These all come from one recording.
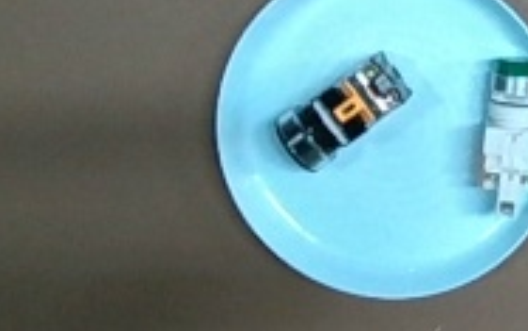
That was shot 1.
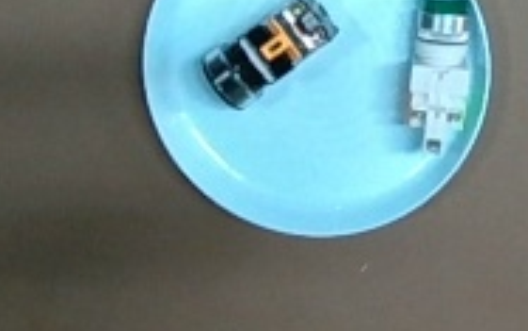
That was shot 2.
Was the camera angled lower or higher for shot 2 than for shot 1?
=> lower
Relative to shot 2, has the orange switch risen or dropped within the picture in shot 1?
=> dropped
